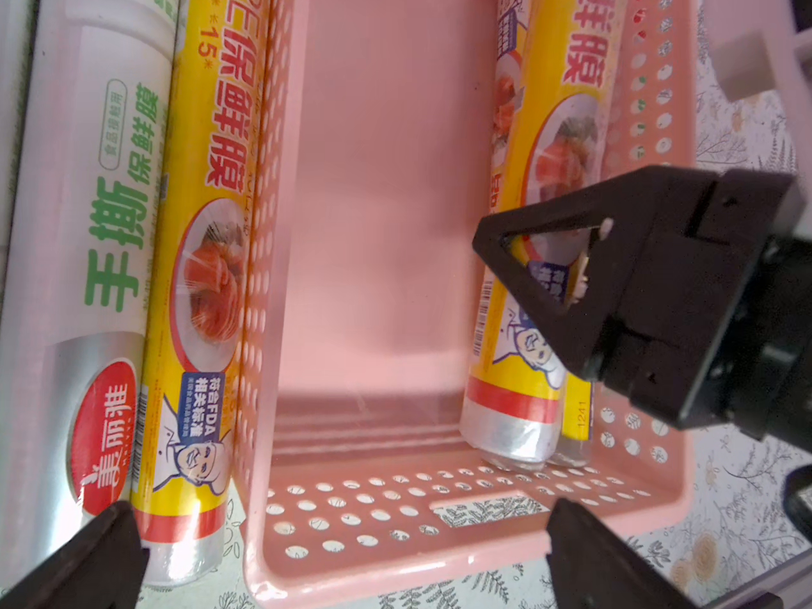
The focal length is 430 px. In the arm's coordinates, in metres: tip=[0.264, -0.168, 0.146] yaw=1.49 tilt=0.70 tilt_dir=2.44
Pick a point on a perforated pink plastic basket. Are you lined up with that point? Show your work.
Perforated pink plastic basket: pixel (381, 508)
Going straight down, the gripper lands at: (248, 409)
Offset right in the image ≈ 0.052 m
Offset up in the image ≈ -0.039 m
Image right, in the arm's axes = (cos(yaw), sin(yaw)) = (cos(1.49), sin(1.49)) = (0.081, 0.997)
Image up, in the arm's axes = (-sin(yaw), cos(yaw)) = (-0.997, 0.081)
Move = offset right × image right + offset up × image up = 0.052 × (0.081, 0.997) + (-0.039) × (-0.997, 0.081) = (0.043, 0.049) m
Goal = tip + move = (0.264, -0.168) + (0.043, 0.049) = (0.307, -0.119) m
Length of the move = √(0.043² + 0.049²) = 0.065 m
Lined up (within 0.02 m)? 0.065 ≥ 0.02, so no
